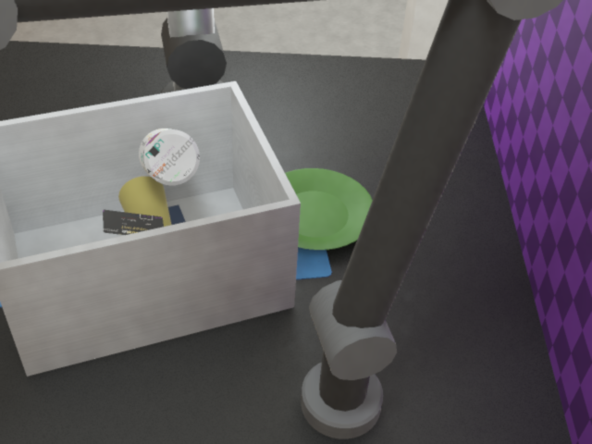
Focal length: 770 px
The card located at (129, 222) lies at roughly 1090 millimeters from the camera.
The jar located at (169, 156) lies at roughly 1084 millimeters from the camera.
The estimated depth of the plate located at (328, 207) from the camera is 1349 millimeters.
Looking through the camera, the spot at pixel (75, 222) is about 1299 millimeters away.
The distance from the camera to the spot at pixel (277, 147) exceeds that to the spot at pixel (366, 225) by 640 millimeters.
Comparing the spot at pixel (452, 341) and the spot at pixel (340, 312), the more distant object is the spot at pixel (452, 341).
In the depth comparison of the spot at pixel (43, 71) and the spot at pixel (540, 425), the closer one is the spot at pixel (540, 425).
